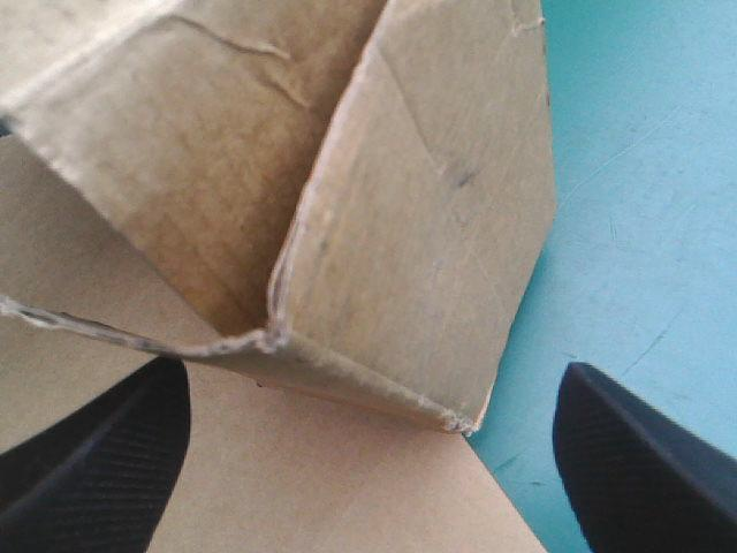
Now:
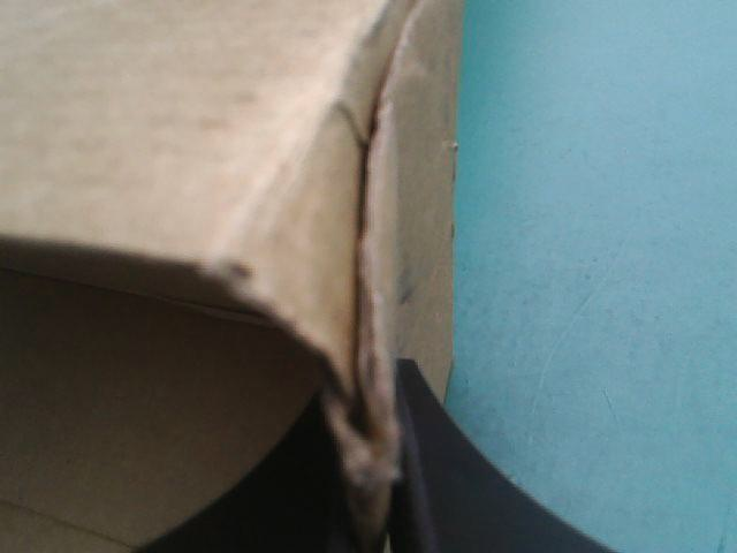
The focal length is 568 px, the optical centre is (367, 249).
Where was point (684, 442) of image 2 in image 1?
[655, 263]
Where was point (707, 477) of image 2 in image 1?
[663, 290]
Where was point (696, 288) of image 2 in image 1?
[721, 149]
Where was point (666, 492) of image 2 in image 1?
[625, 293]
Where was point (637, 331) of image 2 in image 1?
[653, 175]
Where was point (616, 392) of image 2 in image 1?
[615, 217]
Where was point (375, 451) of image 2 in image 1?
on the gripper
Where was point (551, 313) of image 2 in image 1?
[584, 150]
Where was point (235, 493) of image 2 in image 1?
on the gripper
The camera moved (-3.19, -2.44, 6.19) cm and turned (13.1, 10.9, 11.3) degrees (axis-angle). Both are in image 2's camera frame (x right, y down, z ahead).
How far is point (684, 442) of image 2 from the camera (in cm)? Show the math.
In image 1: (655, 263)
Lens distortion: small
Without the rotation = (655, 263) rotated by (-13.1, -10.9, -11.3) degrees = (544, 345)
Disparity in x = 544 − 684 = -140 px
Pixels from centre = 544 − 367 = 177 px
Depth = (focal length × move right − pixels from centre × move ahead) / disparity = (568 × (-3.19) − 177 × 6.19) / (-140) = (-1811.92 − 1095.63) / (-140) = -2907.55 / (-140) = 20.8 cm
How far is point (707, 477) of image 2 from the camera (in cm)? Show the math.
In image 1: (663, 290)
Lens distortion: small
Without the rotation = (663, 290) rotated by (-13.1, -10.9, -11.3) degrees = (558, 369)
Disparity in x = 558 − 707 = -149 px
Pixels from centre = 558 − 367 = 191 px
Depth = (focal length × move right − pixels from centre × move ahead) / disparity = (568 × (-3.19) − 191 × 6.19) / (-149) = (-1811.92 − 1182.29) / (-149) = -2994.21 / (-149) = 20.1 cm
